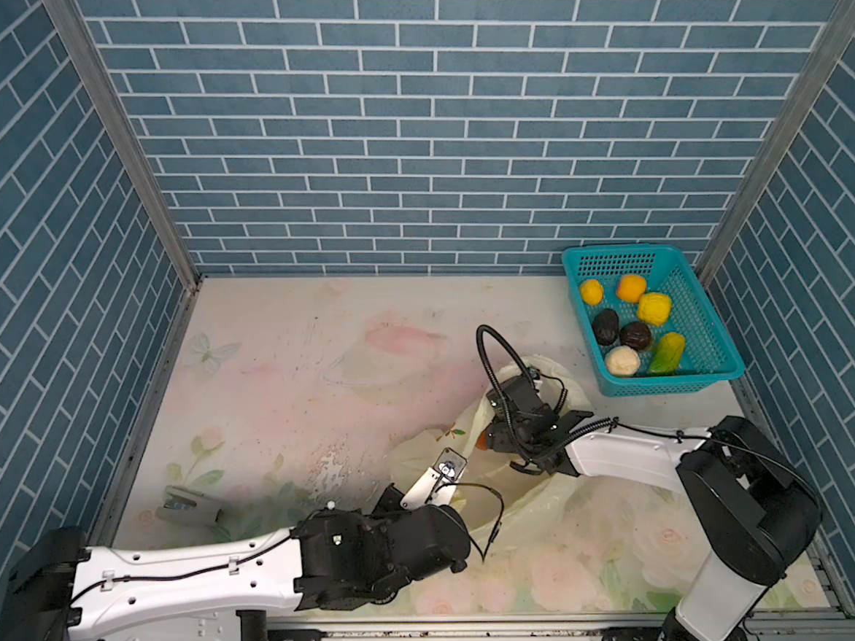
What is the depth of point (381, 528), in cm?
54.6
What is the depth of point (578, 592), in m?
0.81
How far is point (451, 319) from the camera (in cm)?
116.4
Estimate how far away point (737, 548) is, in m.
0.49
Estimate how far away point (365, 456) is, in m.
0.95
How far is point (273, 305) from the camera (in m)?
1.19
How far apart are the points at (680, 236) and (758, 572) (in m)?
0.88
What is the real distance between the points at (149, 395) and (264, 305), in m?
0.29
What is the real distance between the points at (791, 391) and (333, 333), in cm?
89.1
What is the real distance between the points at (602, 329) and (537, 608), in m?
0.54
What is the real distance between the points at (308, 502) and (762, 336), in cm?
92.8
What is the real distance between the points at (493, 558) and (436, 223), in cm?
67.6
